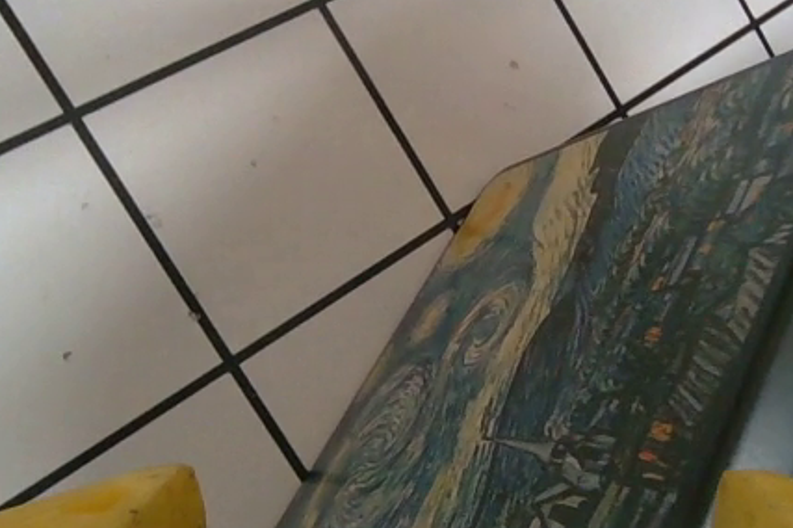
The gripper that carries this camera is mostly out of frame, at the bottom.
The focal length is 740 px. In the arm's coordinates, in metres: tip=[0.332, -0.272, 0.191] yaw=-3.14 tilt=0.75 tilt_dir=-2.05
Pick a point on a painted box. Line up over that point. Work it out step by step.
Painted box: at (600, 400)
Spot straight below the gripper: (253, 421)
Gap right in the picture ≈ 0.043 m
Gap up in the picture ≈ 0.011 m
Picture right, in the arm's axes = (cos(yaw), sin(yaw)) = (cos(-3.14), sin(-3.14)) = (-1.000, -0.002)
Picture up, in the arm's axes = (-sin(yaw), cos(yaw)) = (0.002, -1.000)
Move = gap right × picture right + gap up × picture up = 0.043 × (-1.000, -0.002) + 0.011 × (0.002, -1.000) = (-0.043, -0.011) m
New position = tip + move = (0.332, -0.272) + (-0.043, -0.011) = (0.289, -0.283) m
Length of the move = √((-0.043)² + (-0.011)²) = 0.044 m
Lined up to begin with (within 0.02 m)? 0.044 ≥ 0.02, so no
